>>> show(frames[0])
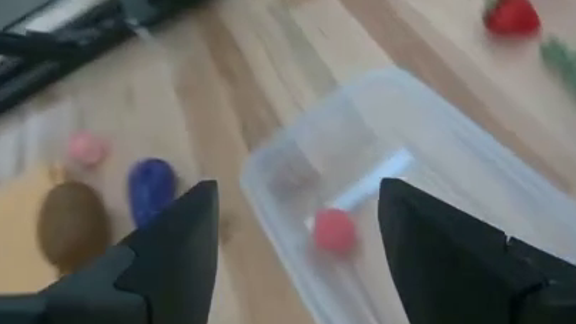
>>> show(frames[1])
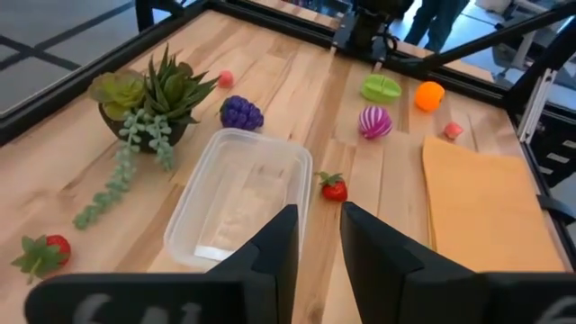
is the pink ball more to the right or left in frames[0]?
left
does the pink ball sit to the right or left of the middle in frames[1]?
right
